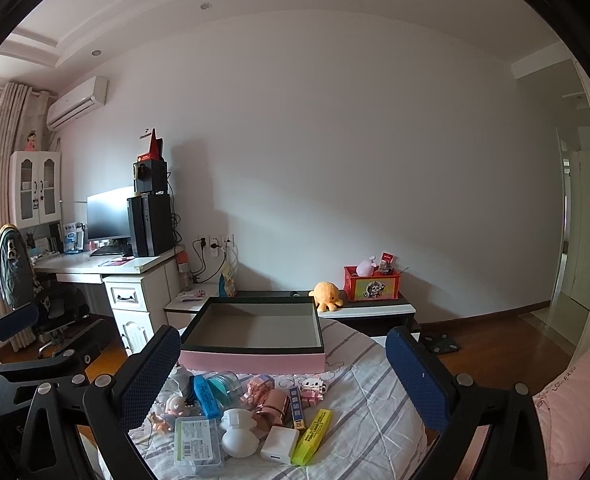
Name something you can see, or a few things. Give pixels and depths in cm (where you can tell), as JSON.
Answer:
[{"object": "round table", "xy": [365, 444], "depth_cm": 22.8}, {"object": "box", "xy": [251, 330], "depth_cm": 53.8}, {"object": "clear case", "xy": [198, 444]}]

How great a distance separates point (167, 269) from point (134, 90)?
4.870 ft

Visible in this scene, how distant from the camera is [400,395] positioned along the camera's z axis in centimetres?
31.3

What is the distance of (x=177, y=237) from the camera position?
1.553m

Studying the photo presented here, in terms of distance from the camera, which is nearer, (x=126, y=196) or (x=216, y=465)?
(x=216, y=465)

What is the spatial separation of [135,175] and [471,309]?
2635 millimetres

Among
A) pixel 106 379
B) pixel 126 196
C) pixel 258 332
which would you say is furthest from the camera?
pixel 126 196

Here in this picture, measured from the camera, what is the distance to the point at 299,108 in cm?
143.5

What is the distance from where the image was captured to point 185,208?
152.4 cm

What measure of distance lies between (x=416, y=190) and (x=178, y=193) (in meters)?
1.605

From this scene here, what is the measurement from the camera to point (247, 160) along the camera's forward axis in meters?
1.483

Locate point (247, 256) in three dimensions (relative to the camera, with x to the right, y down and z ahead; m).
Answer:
(-0.303, 0.104, 1.568)

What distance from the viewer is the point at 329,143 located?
146.7cm

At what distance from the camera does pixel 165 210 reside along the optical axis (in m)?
1.380

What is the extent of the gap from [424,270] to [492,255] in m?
0.726

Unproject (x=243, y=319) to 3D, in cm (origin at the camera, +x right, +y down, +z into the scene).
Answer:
(-13.0, 20.0, 58.8)

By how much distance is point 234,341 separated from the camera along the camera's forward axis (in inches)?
19.19

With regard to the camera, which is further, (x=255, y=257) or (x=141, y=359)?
(x=255, y=257)
